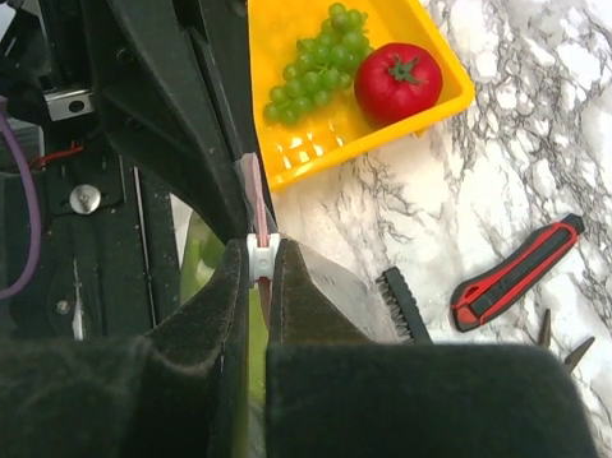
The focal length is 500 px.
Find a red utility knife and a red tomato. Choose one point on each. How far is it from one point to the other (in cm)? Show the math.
Red utility knife: at (488, 294), depth ≈ 44.3 cm
Red tomato: at (397, 83), depth ≈ 45.4 cm
Gap in the image plane ≈ 20.4 cm
Depth gap = 45.4 − 44.3 = 1.1 cm
Total distance = √(gap in the image plane² + depth gap²) = √(20.4² + 1.1²) = 20.4 cm
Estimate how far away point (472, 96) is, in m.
0.457
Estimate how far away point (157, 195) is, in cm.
49.0
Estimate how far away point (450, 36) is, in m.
0.548
